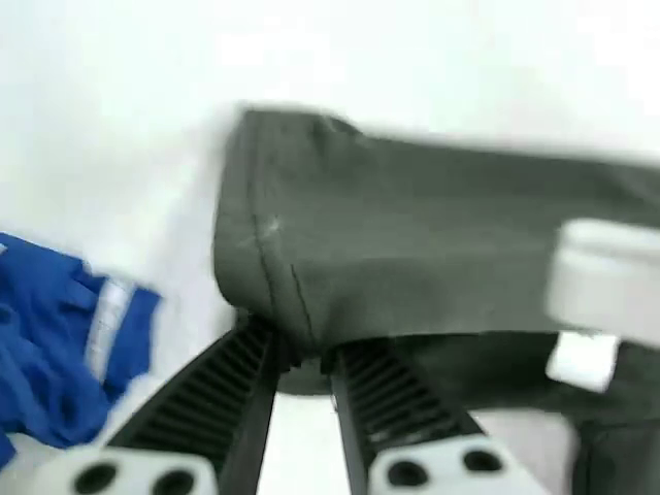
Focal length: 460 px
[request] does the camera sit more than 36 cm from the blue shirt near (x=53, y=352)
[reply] no
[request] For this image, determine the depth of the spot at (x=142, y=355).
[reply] 24.8 cm
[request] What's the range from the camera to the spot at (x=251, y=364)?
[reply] 10.7 cm
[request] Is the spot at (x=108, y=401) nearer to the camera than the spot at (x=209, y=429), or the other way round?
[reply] the spot at (x=209, y=429)
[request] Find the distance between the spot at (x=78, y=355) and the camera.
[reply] 24.1 cm
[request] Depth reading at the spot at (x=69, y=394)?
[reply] 23.0 cm
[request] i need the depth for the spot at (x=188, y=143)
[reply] 25.9 cm
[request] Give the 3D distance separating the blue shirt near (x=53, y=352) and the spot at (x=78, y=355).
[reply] 1.2 cm
